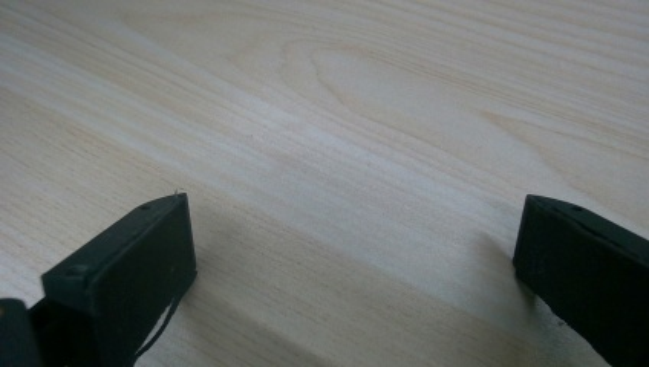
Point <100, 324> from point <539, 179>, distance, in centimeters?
12.5 cm
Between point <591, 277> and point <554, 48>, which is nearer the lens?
point <591, 277>
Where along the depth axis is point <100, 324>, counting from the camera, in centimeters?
5.1 cm
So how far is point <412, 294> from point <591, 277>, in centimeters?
4.2 cm
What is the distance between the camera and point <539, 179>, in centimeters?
11.1 cm
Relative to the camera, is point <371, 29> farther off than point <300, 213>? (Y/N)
Y
